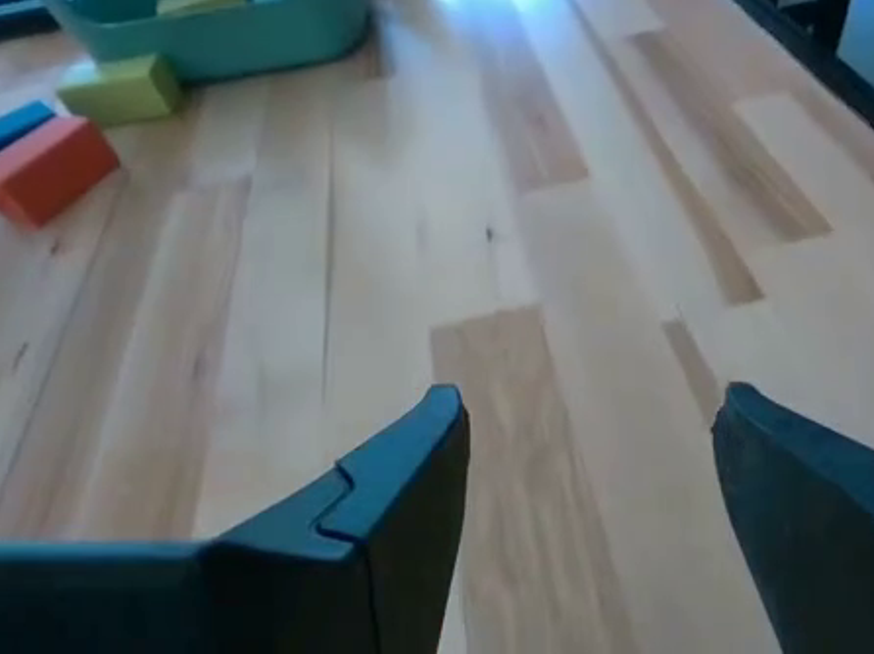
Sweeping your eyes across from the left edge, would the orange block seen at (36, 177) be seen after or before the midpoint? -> Before
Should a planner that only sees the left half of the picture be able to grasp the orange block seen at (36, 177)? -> Yes
